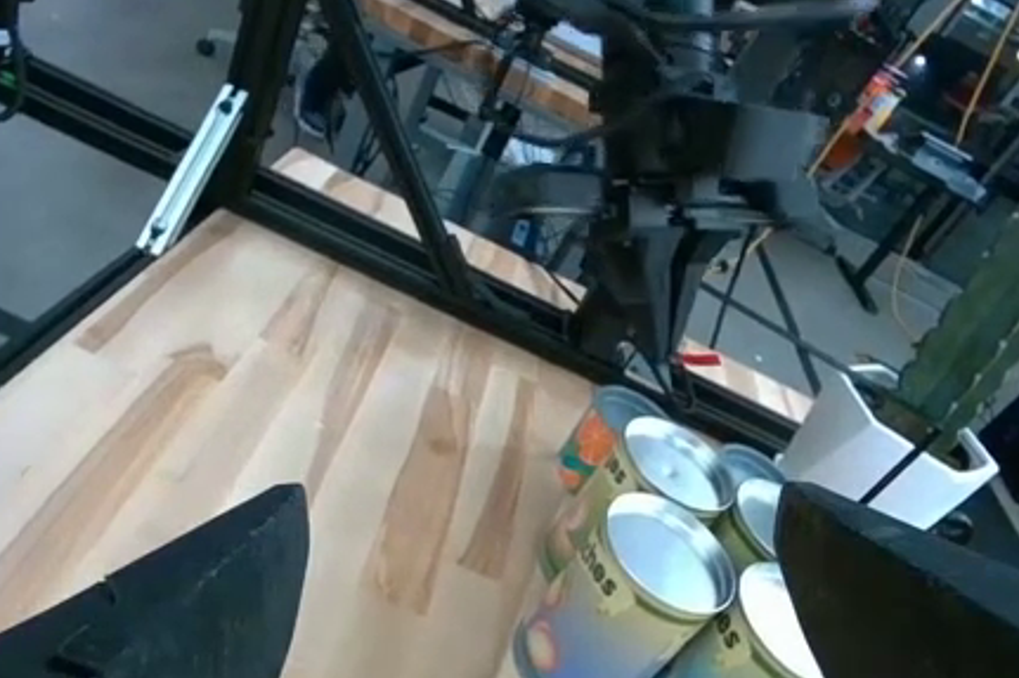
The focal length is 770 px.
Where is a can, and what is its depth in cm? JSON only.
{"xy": [644, 587], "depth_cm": 32.8}
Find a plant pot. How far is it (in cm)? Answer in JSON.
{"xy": [842, 450], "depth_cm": 59.3}
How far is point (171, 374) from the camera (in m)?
0.495
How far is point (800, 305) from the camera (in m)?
3.704
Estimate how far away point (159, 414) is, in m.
0.465
